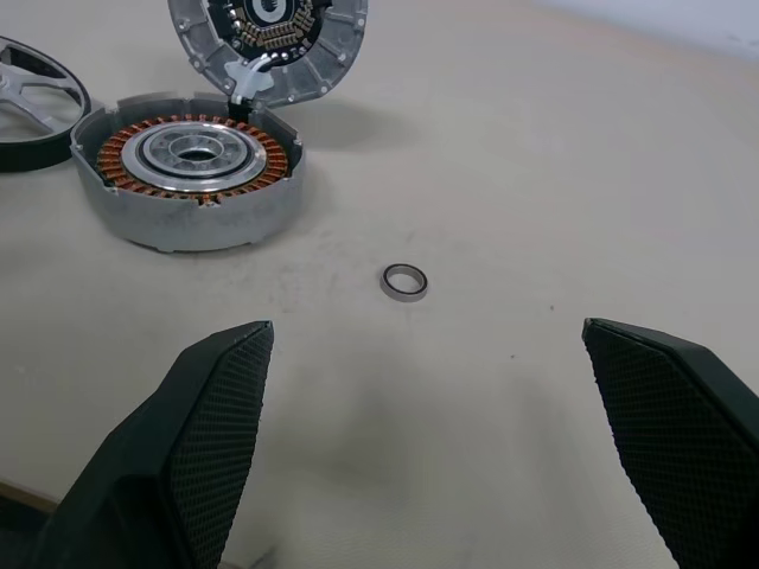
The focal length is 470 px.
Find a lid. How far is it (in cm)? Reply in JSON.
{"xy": [267, 52], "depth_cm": 23.3}
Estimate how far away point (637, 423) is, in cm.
8.3
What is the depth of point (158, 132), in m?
0.215
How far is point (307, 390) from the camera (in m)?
0.157
